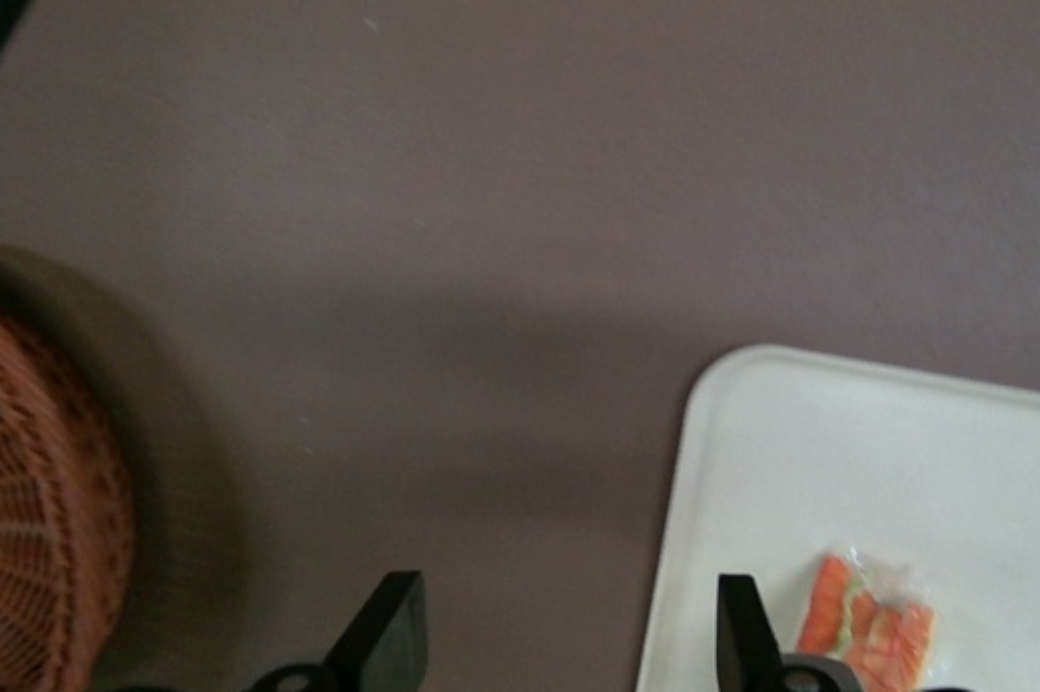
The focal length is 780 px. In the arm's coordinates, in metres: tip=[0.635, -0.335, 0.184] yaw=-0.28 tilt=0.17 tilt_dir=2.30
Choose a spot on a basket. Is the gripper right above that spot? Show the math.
Basket: at (60, 515)
Going straight down, the gripper lands at: (662, 443)
Error right in the image ≈ -0.246 m
Error up in the image ≈ -0.023 m
Image right, in the arm's axes = (cos(yaw), sin(yaw)) = (cos(-0.28), sin(-0.28)) = (0.961, -0.276)
Image up, in the arm's axes = (-sin(yaw), cos(yaw)) = (0.276, 0.961)
Move = error right * image right + error up * image up = -0.246 * (0.961, -0.276) + (-0.023) * (0.276, 0.961) = (-0.243, 0.046) m
Target = tip + move = (0.635, -0.335) + (-0.243, 0.046) = (0.392, -0.289) m
Length of the move = sqrt((-0.243)^2 + 0.046^2) = 0.247 m
Lined up (within 0.02 m)? 0.247 >= 0.02, so no
